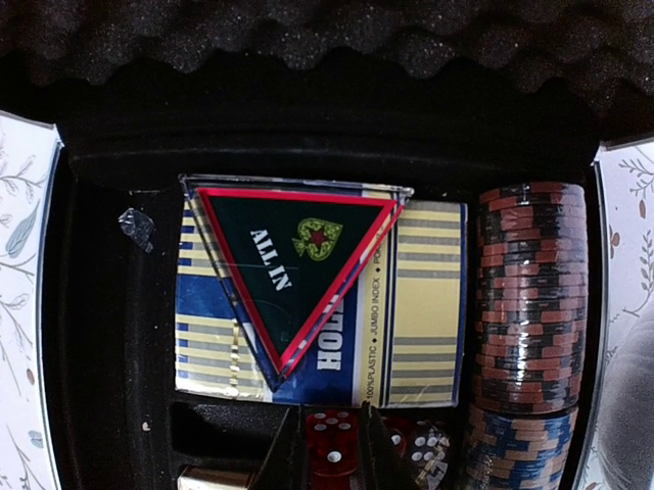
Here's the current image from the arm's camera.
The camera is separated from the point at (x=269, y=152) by 9.3 centimetres.
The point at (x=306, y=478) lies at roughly 6.1 centimetres from the camera.
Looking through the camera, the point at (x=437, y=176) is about 9.8 centimetres away.
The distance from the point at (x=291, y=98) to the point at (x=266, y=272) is 5.0 centimetres.
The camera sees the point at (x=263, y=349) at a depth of 9.5 centimetres.
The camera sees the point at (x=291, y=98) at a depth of 9.1 centimetres.
